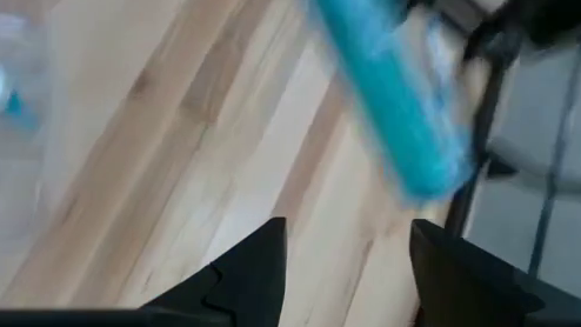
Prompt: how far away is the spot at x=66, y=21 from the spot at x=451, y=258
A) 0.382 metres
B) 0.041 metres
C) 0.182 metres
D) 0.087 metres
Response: A

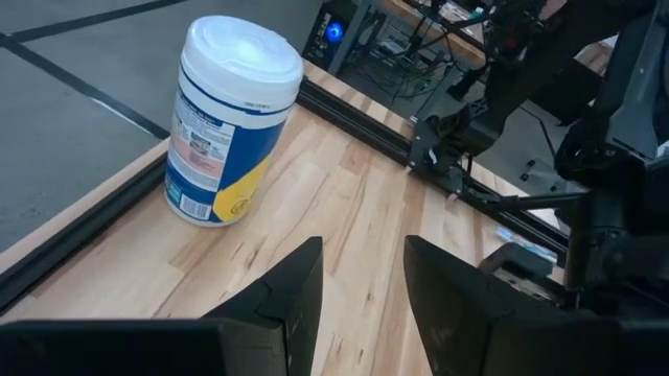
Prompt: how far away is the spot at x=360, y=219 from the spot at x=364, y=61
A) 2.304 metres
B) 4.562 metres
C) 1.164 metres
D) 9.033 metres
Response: A

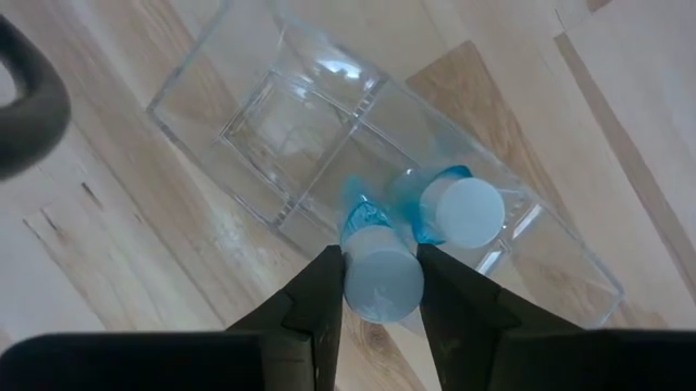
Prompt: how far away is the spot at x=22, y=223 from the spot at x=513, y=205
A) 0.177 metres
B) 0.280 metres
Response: B

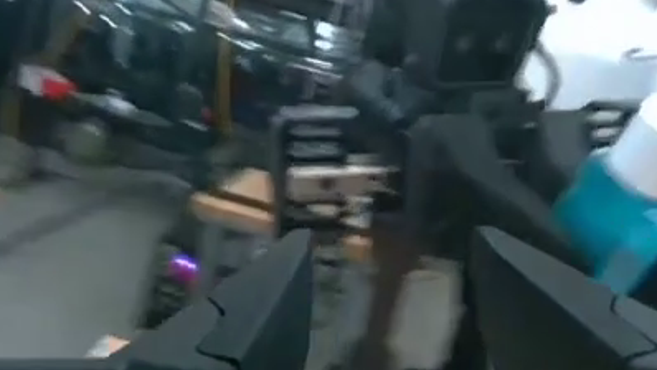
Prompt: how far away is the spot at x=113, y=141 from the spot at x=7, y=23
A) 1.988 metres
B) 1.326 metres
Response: B

